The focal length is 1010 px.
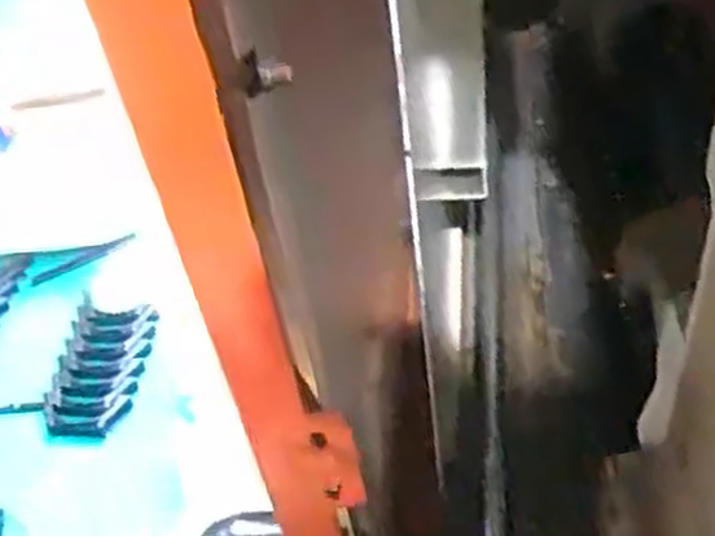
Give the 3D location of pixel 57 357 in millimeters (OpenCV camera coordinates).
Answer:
(-314, 94, 1075)

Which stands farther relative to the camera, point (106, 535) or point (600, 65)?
point (106, 535)

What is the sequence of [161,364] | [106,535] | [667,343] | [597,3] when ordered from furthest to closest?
[161,364]
[106,535]
[597,3]
[667,343]

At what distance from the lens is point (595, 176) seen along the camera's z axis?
2.845 ft

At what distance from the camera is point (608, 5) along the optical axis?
0.80 m

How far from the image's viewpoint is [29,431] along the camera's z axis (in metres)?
1.02

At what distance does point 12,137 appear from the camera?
3.967 feet

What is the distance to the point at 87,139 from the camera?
119.5cm

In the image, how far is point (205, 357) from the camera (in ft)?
3.41

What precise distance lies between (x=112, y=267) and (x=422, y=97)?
634mm

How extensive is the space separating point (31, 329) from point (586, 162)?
61.4 centimetres

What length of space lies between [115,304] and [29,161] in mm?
236

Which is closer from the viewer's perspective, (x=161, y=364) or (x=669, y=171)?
(x=669, y=171)

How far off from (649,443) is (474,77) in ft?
0.79

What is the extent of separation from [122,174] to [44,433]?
0.32m

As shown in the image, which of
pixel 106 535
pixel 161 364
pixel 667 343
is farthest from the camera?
pixel 161 364

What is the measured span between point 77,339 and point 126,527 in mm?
233

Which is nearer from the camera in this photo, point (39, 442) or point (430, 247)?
point (430, 247)

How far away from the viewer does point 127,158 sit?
1.17 m

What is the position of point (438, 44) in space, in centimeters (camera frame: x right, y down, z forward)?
(4.5, -12.5, 56.1)

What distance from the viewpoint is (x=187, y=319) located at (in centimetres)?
107.1

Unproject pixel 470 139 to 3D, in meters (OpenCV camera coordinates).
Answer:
(0.068, -0.078, 0.604)

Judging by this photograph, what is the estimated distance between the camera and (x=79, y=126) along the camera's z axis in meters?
1.20
